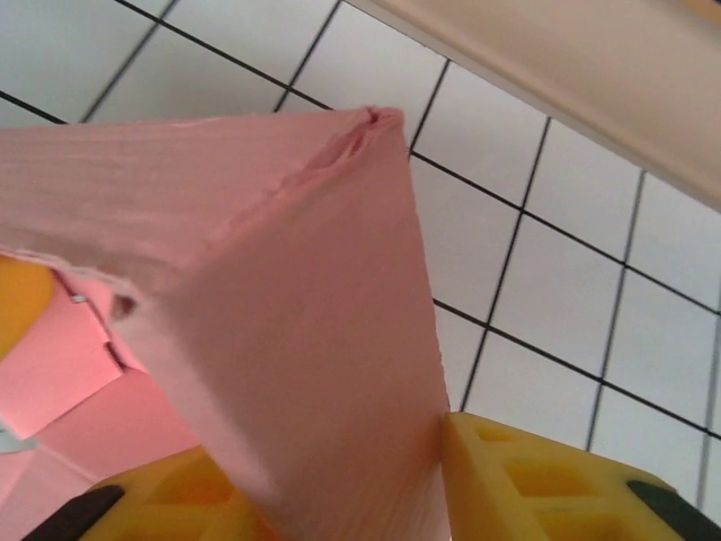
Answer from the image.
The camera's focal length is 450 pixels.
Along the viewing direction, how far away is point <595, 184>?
374 mm or so.
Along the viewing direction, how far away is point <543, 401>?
313 mm or so.
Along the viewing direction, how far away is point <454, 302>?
314 mm or so.
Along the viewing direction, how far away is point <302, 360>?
58 mm or so.
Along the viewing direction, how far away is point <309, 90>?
326 mm or so.
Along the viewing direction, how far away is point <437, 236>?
324 mm or so.
